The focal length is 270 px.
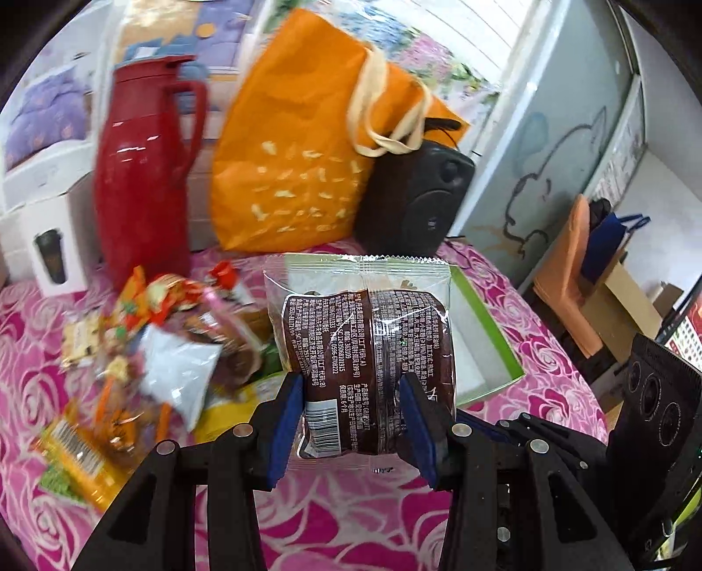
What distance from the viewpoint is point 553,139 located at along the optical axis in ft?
1.709

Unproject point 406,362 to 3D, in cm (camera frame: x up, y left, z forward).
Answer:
(-2.6, -2.5, 12.5)

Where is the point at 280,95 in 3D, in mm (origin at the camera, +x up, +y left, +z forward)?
(223, 76, 212)

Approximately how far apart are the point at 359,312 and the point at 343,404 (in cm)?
4.4

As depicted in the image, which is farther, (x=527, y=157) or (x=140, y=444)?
(x=527, y=157)

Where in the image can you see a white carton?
(48, 251)

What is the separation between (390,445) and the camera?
11.7cm

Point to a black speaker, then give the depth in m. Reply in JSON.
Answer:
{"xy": [421, 198], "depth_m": 0.353}

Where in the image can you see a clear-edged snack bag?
[369,343]

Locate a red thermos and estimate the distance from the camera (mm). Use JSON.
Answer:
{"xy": [141, 176], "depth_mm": 196}

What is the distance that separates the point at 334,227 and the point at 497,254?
71.6cm

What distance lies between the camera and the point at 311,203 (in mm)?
366

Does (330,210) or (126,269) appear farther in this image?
(330,210)

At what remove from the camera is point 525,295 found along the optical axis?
120.6 cm

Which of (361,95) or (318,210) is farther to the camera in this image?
(318,210)

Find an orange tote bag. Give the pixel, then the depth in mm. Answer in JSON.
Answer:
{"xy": [307, 167], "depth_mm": 325}

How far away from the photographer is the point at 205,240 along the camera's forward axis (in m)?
0.400

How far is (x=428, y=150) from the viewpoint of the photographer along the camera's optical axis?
30.9 centimetres

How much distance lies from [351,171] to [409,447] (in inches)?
14.83

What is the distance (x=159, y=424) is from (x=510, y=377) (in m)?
0.412

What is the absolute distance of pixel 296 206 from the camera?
1.151 ft

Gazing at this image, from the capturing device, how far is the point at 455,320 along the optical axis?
423 mm
